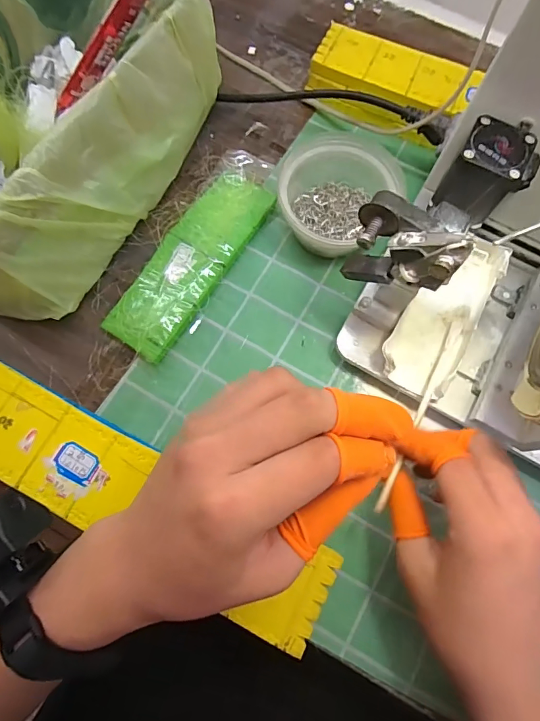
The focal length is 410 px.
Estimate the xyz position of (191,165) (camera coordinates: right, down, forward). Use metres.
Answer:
(-0.074, -0.185, 0.392)

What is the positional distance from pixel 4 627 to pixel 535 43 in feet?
1.397

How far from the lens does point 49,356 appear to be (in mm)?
336

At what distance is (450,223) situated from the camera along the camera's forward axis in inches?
9.15

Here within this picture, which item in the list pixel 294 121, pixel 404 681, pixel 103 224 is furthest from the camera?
pixel 294 121

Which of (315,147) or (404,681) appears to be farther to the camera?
(315,147)

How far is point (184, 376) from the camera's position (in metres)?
0.330

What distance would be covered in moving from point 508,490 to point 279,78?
423mm

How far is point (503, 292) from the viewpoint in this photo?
1.088 ft

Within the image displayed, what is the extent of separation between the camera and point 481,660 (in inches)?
8.11

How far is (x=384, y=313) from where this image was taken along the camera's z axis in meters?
0.319

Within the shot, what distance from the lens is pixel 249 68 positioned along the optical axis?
421mm

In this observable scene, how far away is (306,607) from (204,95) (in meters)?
0.408

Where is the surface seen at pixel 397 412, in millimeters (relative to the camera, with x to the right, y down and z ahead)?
(59, 24, 190)

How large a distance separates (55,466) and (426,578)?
249mm

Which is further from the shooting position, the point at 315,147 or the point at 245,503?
the point at 315,147

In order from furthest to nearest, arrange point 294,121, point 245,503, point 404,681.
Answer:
1. point 294,121
2. point 404,681
3. point 245,503

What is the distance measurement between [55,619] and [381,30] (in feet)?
1.929

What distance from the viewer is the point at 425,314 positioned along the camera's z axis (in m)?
0.327

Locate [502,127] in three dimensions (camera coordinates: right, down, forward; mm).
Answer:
(154, -154, 274)

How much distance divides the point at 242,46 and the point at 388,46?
0.148 m

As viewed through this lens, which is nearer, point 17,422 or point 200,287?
point 17,422

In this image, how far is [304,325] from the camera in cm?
34.7
